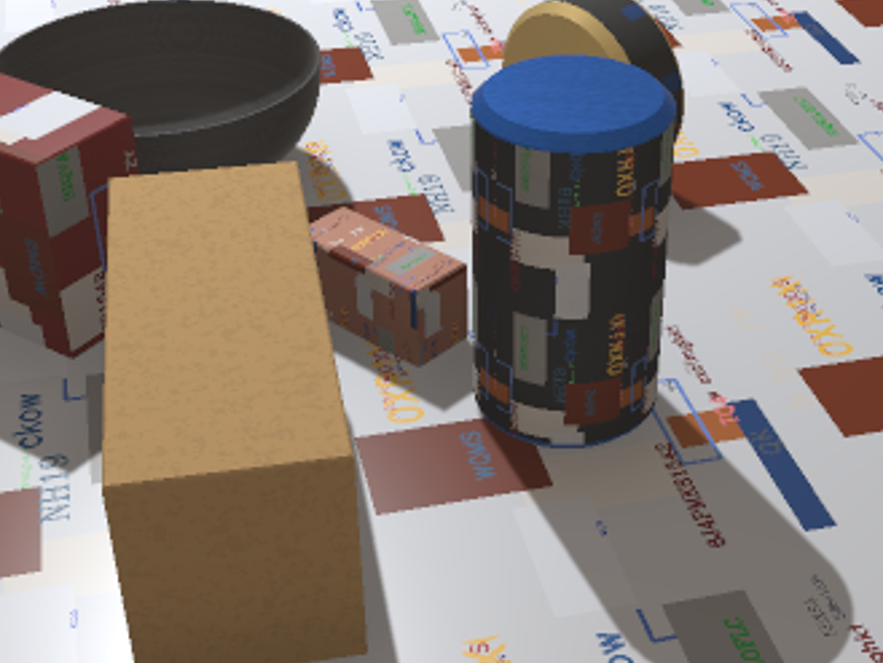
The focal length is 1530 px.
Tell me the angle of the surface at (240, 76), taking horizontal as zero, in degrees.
54

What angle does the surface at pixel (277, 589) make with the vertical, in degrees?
0

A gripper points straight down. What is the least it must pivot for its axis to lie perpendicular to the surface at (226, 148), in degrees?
81

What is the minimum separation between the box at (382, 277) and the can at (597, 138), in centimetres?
2.0

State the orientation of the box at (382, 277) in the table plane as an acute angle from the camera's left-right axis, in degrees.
43

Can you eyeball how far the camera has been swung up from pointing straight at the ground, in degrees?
56

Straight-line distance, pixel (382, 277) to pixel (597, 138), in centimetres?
12.8

